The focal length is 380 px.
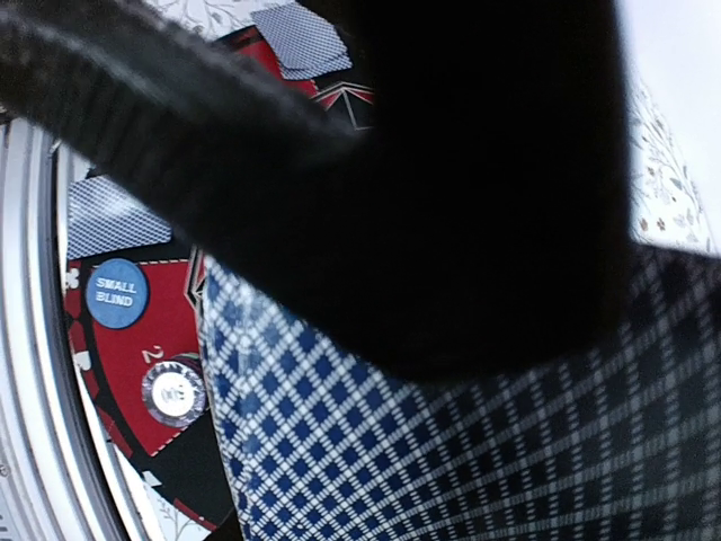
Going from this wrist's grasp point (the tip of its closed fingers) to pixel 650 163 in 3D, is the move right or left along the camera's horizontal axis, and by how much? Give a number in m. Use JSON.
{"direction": "right", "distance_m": 0.361}

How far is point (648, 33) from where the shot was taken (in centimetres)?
38.6

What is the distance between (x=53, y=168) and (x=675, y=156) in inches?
28.43

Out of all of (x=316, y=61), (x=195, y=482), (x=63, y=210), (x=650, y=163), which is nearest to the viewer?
(x=195, y=482)

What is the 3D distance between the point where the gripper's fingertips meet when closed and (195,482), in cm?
18.8

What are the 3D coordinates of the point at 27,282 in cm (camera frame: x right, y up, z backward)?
(-25.4, -1.0, -21.4)

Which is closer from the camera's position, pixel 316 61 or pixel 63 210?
pixel 63 210

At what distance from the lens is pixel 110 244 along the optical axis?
22.7cm

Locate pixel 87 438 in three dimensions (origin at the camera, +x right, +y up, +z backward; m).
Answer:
(-0.206, -0.127, -0.216)

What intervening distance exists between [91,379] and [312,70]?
0.965 feet

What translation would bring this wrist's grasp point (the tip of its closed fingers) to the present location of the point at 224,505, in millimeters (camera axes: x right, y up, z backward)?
(-94, -107, -120)

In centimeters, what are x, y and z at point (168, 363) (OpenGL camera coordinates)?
(-11.3, -5.5, -19.9)

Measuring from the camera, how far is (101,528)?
0.19 metres

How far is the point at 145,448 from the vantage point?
0.21 m

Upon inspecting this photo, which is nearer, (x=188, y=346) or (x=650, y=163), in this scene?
(x=188, y=346)

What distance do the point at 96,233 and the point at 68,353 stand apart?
0.09m

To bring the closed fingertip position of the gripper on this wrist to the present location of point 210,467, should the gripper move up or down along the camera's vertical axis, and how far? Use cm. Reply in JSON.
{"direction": "down", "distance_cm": 7.9}

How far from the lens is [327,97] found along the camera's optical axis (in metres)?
0.29

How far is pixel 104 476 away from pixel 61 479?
0.04m

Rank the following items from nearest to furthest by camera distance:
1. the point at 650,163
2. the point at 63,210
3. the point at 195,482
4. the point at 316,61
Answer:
the point at 195,482, the point at 63,210, the point at 316,61, the point at 650,163

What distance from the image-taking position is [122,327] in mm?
222

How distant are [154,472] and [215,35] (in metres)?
0.36

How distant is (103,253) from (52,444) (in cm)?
14.9

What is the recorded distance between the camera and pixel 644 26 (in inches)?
15.21

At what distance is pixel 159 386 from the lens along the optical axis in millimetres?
195

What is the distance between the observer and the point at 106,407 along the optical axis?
21.0cm
